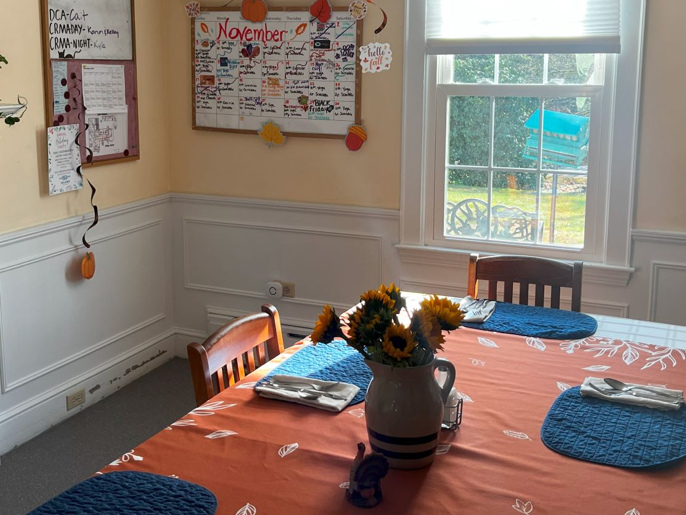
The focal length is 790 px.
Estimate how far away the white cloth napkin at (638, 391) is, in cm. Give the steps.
Edge pixels: (581, 385), (684, 401)
Real size ~ 25.4 cm
Apparent size = sqrt((684 - 581)**2 + (401 - 385)**2) = 104 px
Distance = focal length * real size / apparent size = 790 * 25.4 / 104 = 192.9 cm
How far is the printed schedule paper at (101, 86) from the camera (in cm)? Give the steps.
Edge pixels: (104, 64), (104, 113)
Real size ~ 23.0 cm
Apparent size = 113 - 64 = 49 px
Distance = focal length * real size / apparent size = 790 * 23.0 / 49 = 370.8 cm
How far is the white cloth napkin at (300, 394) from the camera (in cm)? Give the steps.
Edge pixels: (255, 385), (353, 399)
Real size ~ 24.6 cm
Apparent size = sqrt((353 - 255)**2 + (399 - 385)**2) = 99 px
Distance = focal length * real size / apparent size = 790 * 24.6 / 99 = 196.3 cm
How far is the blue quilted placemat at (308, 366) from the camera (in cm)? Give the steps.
Edge pixels: (263, 376), (364, 398)
Real size ~ 28.0 cm
Apparent size = sqrt((364 - 263)**2 + (398 - 376)**2) = 103 px
Distance = focal length * real size / apparent size = 790 * 28.0 / 103 = 214.8 cm
